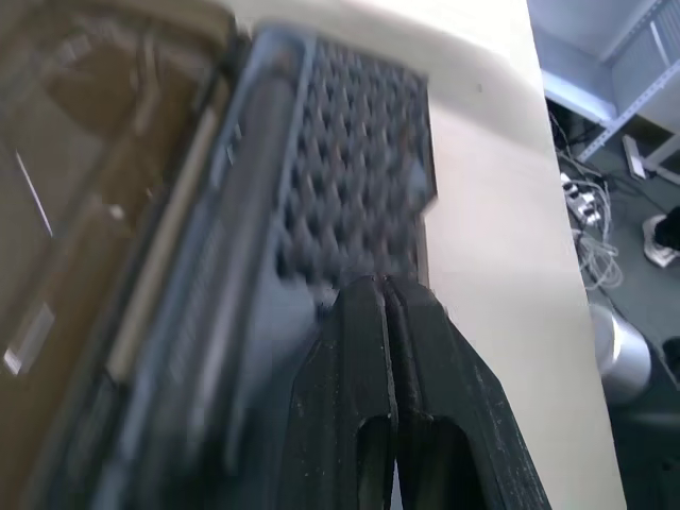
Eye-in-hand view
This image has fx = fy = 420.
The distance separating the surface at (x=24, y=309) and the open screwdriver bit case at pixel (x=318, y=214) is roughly 0.073 m.
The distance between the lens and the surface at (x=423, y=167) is 0.144 m.
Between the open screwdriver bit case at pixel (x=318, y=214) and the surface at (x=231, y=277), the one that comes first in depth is the surface at (x=231, y=277).
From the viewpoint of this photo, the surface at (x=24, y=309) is 0.095 m away.
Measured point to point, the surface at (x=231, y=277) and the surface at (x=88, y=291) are 0.037 m apart.
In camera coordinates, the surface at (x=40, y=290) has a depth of 0.098 m.
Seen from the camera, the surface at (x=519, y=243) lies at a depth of 0.175 m.
